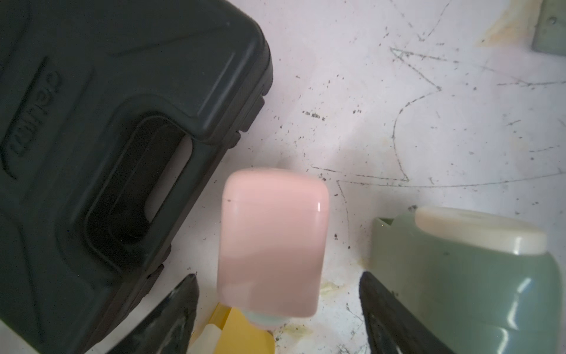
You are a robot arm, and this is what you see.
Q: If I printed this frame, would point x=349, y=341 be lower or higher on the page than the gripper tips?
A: In the frame, point x=349, y=341 appears lower than the gripper tips.
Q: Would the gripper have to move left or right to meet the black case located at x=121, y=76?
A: Confirmed: left.
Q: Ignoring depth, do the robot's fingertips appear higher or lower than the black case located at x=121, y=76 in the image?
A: In the image, the robot's fingertips appear lower than the black case located at x=121, y=76.
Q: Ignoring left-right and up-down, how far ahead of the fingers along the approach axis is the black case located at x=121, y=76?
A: Estimated 5.7 centimeters.
